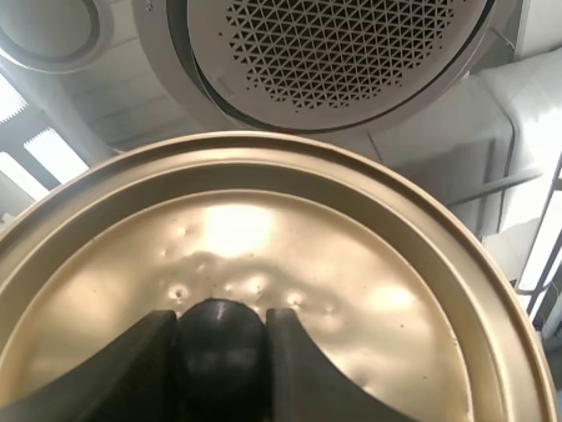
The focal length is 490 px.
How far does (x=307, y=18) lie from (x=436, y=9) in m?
0.35

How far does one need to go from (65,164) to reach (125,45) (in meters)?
0.69

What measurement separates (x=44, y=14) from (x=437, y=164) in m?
1.56

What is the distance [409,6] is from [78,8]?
818mm

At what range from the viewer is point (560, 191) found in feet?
6.98

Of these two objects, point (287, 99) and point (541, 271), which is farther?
point (541, 271)

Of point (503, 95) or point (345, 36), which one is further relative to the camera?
point (503, 95)

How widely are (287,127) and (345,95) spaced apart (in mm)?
201

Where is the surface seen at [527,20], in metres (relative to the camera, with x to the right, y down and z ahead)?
(1.010, -0.782, 1.977)

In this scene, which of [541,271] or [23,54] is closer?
[23,54]

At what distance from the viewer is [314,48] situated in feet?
4.13

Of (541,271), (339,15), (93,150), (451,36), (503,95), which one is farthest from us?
(541,271)

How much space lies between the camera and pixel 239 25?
1.16m

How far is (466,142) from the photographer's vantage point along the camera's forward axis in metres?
1.99

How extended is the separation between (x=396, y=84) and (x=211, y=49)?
0.57m

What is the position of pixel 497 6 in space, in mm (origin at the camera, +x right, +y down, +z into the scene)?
(594, -561, 1323)

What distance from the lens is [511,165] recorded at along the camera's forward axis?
2.17 metres

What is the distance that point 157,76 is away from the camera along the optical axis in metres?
1.25

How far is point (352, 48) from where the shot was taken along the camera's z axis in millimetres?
1285

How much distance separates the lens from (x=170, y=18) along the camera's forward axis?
44.02 inches

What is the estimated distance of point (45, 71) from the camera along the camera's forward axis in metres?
1.28

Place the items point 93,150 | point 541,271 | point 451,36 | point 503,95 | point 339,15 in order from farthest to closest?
point 541,271 > point 503,95 > point 93,150 > point 451,36 > point 339,15

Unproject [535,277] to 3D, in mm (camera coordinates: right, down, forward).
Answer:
(1486, 391, 2842)
